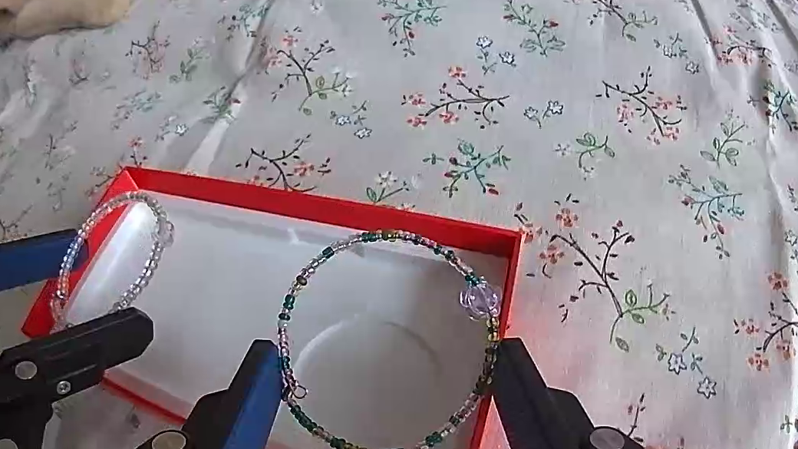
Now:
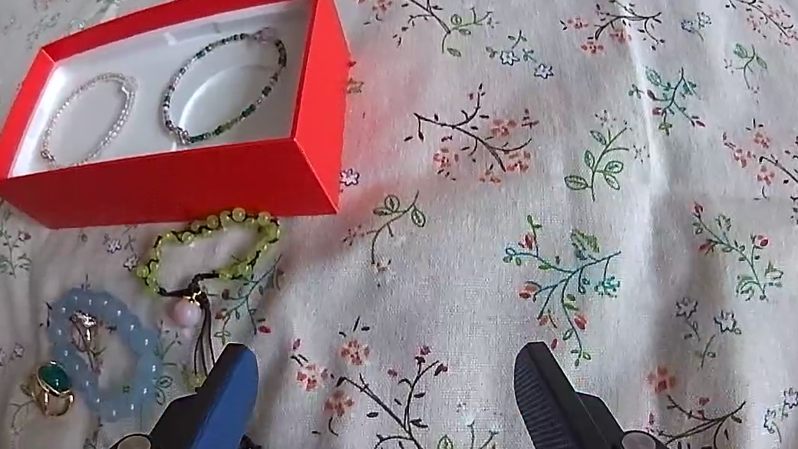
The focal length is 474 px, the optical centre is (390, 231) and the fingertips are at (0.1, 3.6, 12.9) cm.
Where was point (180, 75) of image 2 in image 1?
[301, 283]
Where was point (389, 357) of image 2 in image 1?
out of view
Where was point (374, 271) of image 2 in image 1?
out of view
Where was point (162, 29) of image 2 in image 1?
[287, 219]
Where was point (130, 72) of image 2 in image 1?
[234, 251]
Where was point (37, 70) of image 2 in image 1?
[116, 193]
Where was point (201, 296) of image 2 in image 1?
out of view
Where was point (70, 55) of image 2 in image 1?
[162, 192]
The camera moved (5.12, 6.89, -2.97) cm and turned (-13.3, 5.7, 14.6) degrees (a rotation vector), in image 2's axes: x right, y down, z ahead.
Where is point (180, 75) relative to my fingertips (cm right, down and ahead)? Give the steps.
Match in image 1: (301, 283)
Lens distortion: too large to triangulate
Depth ≈ 19.9 cm
Right of the camera ≈ -9.9 cm
Down from the camera ≈ -7.3 cm
Offset = (right, down, depth) - fingertips = (-9.9, -7.3, 19.9) - (0.1, 3.6, 12.9) = (-10.0, -10.9, 7.0) cm
Between the fingers? no
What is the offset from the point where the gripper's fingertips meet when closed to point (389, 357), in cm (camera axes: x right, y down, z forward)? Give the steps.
Match in image 1: out of view, so can't triangulate
Depth ≈ 16.8 cm
Right of the camera = (x - centre x) × depth / focal length = (389 - 390) × 16.8 / 474 = 0.0 cm
Down from the camera = (y - centre y) × depth / focal length = (357 - 231) × 16.8 / 474 = 4.5 cm
Offset = (right, down, depth) - fingertips = (0.0, 4.5, 16.8) - (0.1, 3.6, 12.9) = (-0.1, 0.9, 3.9) cm
Between the fingers? no
